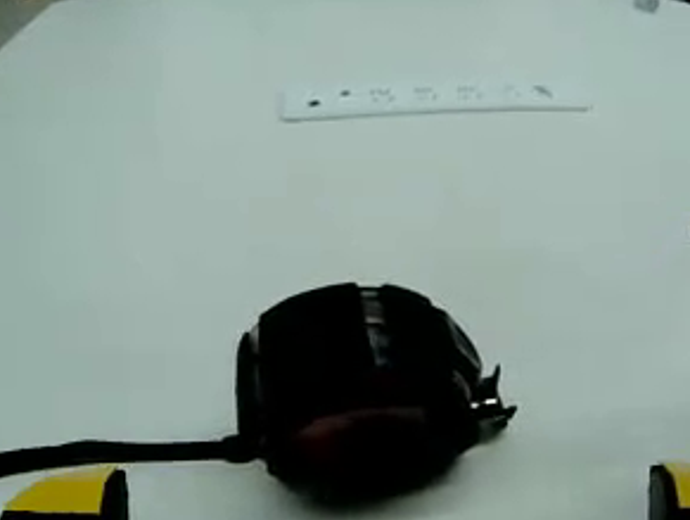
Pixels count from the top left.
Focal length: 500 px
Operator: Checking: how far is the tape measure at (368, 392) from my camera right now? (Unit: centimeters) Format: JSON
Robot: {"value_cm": 14.8}
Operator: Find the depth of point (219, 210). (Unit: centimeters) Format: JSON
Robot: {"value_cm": 32.3}
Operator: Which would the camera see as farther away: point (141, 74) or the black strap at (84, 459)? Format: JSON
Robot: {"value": "point (141, 74)"}
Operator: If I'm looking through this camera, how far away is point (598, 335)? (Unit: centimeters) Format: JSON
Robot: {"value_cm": 24.8}
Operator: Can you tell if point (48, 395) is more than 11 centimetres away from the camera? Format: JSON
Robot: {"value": true}
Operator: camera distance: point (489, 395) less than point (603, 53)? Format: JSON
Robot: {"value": true}
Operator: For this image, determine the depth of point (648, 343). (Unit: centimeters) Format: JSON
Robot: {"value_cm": 24.2}
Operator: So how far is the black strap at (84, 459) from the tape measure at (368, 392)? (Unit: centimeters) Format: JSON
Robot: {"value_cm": 15.0}
